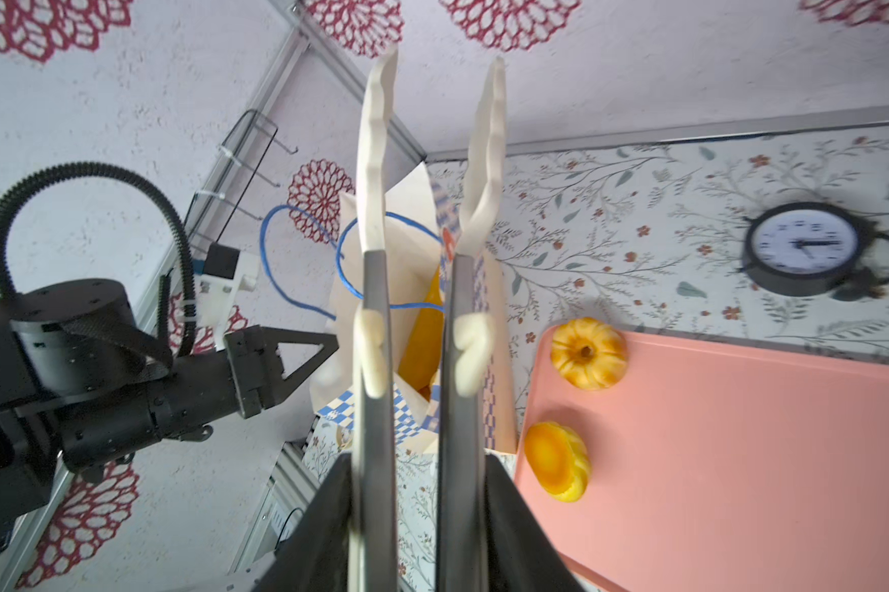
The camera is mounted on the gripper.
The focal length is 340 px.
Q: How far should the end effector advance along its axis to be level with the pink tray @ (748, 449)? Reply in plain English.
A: Measured along the approach axis, the fingertips are short of the pink tray by 16.8 centimetres.
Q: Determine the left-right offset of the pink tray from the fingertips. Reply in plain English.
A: Lining my fingers up with the pink tray takes a sideways move of 33.4 centimetres right.
